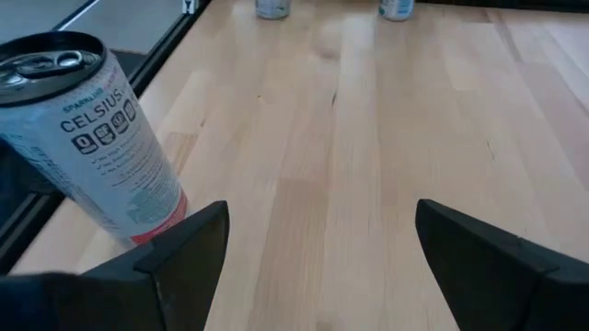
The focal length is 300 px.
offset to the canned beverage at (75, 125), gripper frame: left: 103 mm, then up: 27 mm, then forward: 27 mm
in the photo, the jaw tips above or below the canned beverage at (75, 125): below
